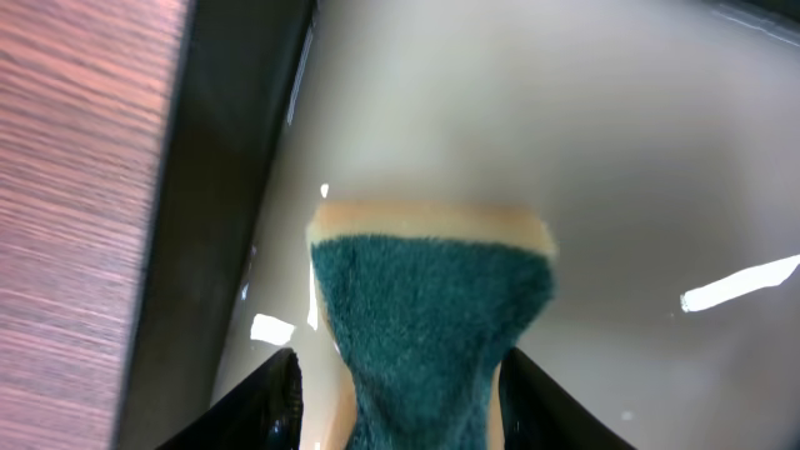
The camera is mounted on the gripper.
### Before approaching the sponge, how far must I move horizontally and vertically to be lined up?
Go 0.8 cm right and 2.5 cm up.

